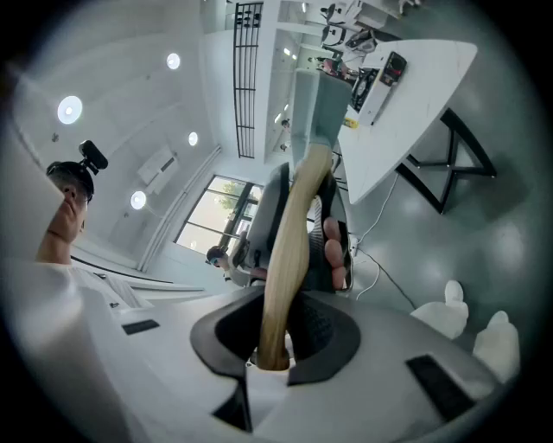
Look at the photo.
Q: Compute the depth of the point at x=161, y=225 in camera coordinates.
A. 24.7 feet B. 11.5 feet
A: B.
Q: please estimate depth for the handle seen at x=289, y=252
A. 0.6 feet B. 0.4 feet C. 0.9 feet D. 0.3 feet
A: D.
Q: what is distance of the point at x=176, y=268 to the camera
A. 2.6 feet B. 5.3 feet C. 11.0 feet D. 1.2 feet
A: C.
Q: please estimate depth for the point at x=266, y=116
A. 41.8 feet B. 24.2 feet C. 14.0 feet D. 8.1 feet
A: C.
Q: what is distance of the point at x=160, y=272 to the camera
A. 10.4 feet B. 5.2 feet
A: A.
